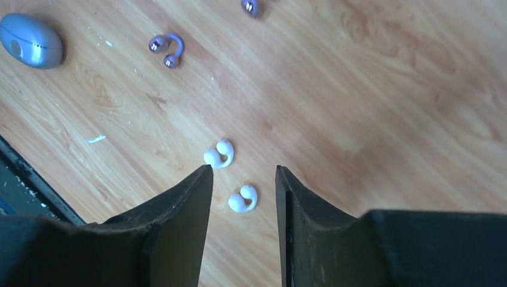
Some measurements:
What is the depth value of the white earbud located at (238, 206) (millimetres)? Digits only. 235
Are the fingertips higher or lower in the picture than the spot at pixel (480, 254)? higher
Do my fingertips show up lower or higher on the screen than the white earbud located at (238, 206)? higher
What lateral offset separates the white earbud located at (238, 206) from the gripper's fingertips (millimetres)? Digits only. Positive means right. -6
